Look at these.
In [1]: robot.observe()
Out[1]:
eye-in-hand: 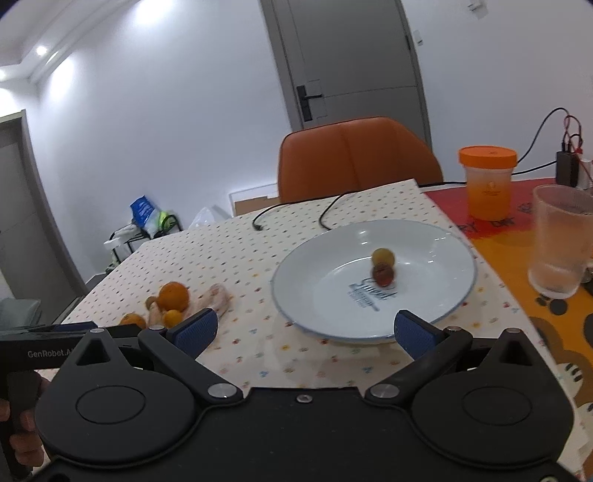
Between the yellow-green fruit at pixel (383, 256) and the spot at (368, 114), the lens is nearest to the yellow-green fruit at pixel (383, 256).
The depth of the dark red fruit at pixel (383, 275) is twenty-seven centimetres.
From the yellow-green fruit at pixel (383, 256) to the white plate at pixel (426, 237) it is six centimetres.
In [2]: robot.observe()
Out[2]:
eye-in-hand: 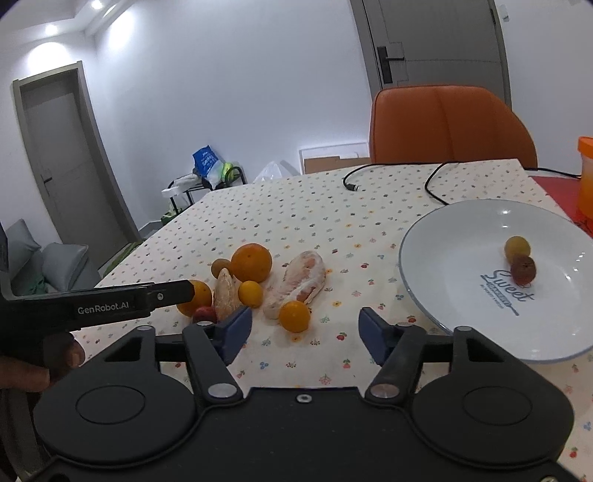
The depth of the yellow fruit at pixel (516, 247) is twenty centimetres.
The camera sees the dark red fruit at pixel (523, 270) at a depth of eighteen centimetres.
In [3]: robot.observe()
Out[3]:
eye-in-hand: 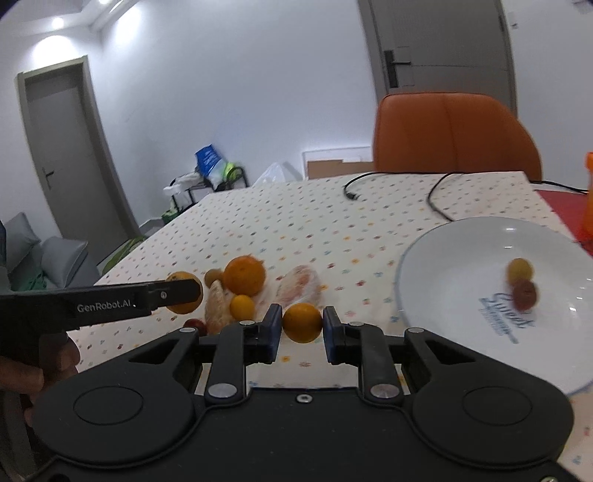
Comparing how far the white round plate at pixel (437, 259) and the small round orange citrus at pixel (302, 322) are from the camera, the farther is the white round plate.
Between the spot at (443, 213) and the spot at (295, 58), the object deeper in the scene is the spot at (295, 58).
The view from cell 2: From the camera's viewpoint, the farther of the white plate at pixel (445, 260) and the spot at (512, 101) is the spot at (512, 101).
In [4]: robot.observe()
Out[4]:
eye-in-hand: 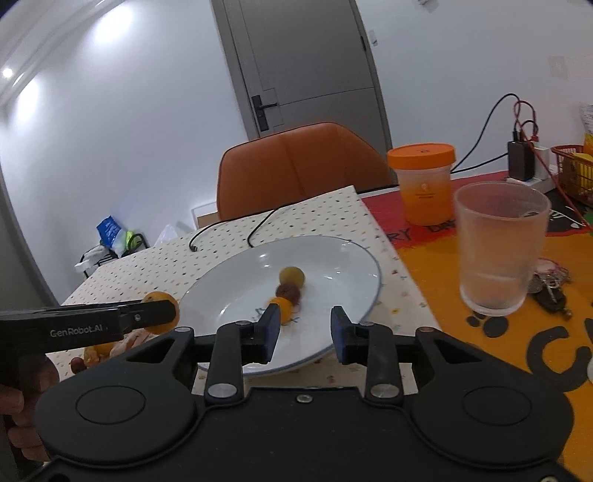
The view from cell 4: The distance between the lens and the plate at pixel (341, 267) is twenty-nine centimetres.
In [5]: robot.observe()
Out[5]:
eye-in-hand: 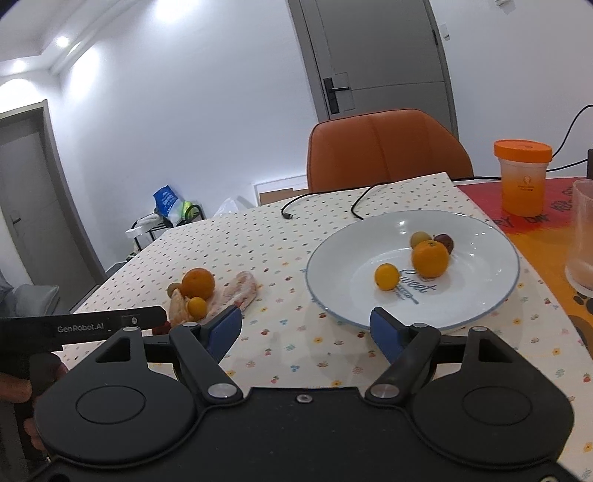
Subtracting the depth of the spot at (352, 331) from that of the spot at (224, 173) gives one hundred sixty-four centimetres.
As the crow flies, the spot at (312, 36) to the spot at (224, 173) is one hundred twelve centimetres.
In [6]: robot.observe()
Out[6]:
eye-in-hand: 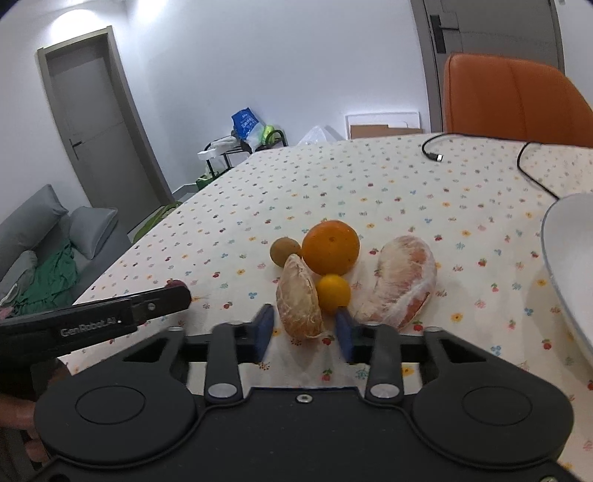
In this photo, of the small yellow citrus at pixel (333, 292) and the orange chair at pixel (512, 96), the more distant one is the orange chair.
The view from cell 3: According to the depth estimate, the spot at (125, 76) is one hundred seventy-seven centimetres from the camera.
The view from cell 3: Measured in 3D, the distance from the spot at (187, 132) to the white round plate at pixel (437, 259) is two hundred twenty centimetres.
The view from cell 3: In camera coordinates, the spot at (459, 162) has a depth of fifty-nine centimetres.
